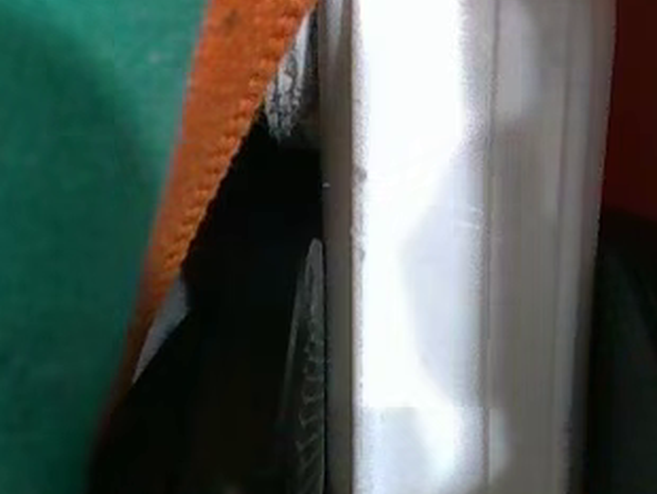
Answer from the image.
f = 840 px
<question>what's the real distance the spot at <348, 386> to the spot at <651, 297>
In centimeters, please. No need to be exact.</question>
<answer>3</answer>
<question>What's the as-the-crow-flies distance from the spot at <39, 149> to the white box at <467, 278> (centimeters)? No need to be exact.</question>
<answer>4</answer>
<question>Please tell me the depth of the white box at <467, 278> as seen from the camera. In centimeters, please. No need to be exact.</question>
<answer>7</answer>
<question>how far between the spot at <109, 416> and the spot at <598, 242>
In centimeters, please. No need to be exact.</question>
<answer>4</answer>
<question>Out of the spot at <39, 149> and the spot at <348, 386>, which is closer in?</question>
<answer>spot at <39, 149></answer>
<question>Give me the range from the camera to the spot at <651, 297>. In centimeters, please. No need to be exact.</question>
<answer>7</answer>
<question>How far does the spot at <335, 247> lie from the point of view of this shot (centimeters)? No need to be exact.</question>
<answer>8</answer>
